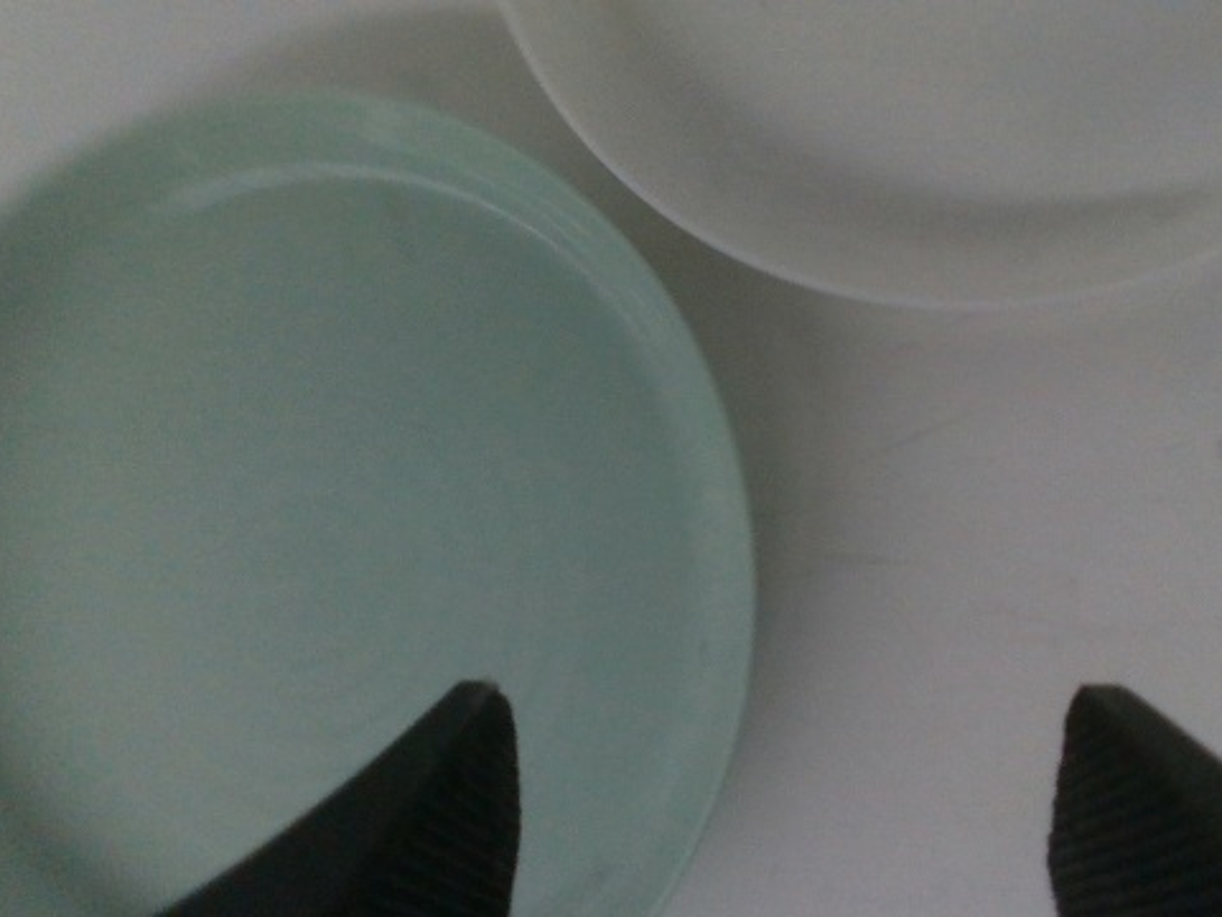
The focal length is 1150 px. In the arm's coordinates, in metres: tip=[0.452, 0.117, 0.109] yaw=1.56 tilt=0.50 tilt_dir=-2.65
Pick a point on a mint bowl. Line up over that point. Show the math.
Mint bowl: at (291, 510)
Where the gripper would land: (890, 669)
Offset right in the image ≈ -0.121 m
Offset up in the image ≈ 0.028 m
Image right, in the arm's axes = (cos(yaw), sin(yaw)) = (cos(1.56), sin(1.56)) = (0.011, 1.000)
Image up, in the arm's axes = (-sin(yaw), cos(yaw)) = (-1.000, 0.011)
Move = offset right * image right + offset up * image up = -0.121 * (0.011, 1.000) + 0.028 * (-1.000, 0.011) = (-0.029, -0.121) m
Goal = tip + move = (0.452, 0.117) + (-0.029, -0.121) = (0.423, -0.004) m
Length of the move = sqrt((-0.029)^2 + (-0.121)^2) = 0.124 m
Lined up before moving (within 0.02 m)? 0.124 >= 0.02, so no
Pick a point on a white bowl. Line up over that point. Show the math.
White bowl: at (978, 128)
Where the gripper would land: (890, 669)
Offset right in the image ≈ 0.016 m
Offset up in the image ≈ 0.098 m
Image right, in the arm's axes = (cos(yaw), sin(yaw)) = (cos(1.56), sin(1.56)) = (0.011, 1.000)
Image up, in the arm's axes = (-sin(yaw), cos(yaw)) = (-1.000, 0.011)
Move = offset right * image right + offset up * image up = 0.016 * (0.011, 1.000) + 0.098 * (-1.000, 0.011) = (-0.098, 0.017) m
Goal = tip + move = (0.452, 0.117) + (-0.098, 0.017) = (0.354, 0.134) m
Length of the move = sqrt((-0.098)^2 + 0.017^2) = 0.099 m
Lined up before moving (within 0.02 m)? 0.099 >= 0.02, so no
